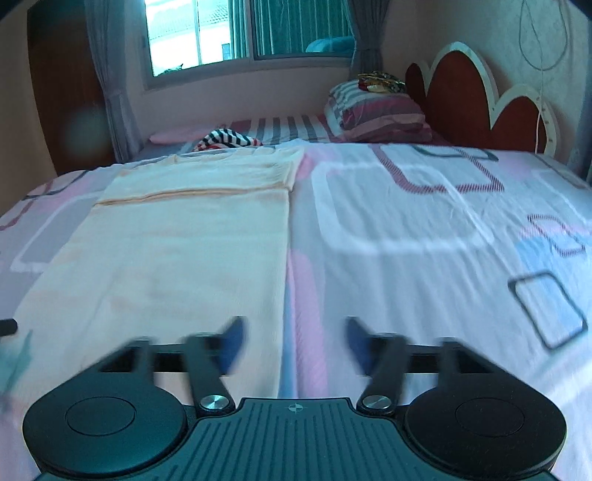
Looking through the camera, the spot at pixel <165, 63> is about 1.607 m away.
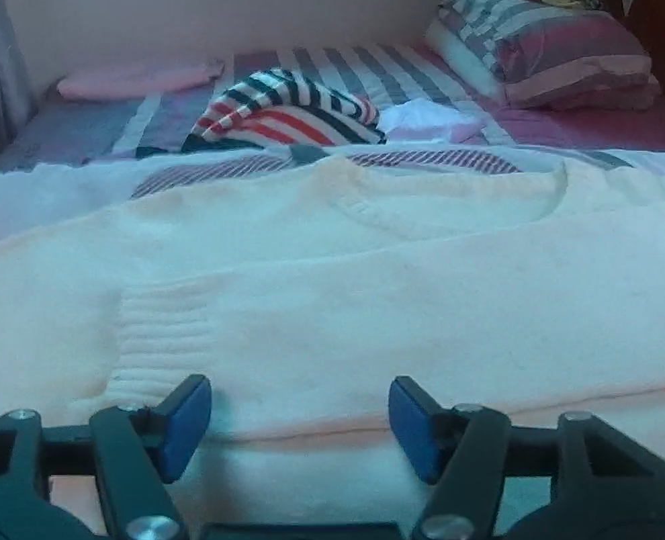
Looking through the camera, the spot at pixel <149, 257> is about 0.237 m away.
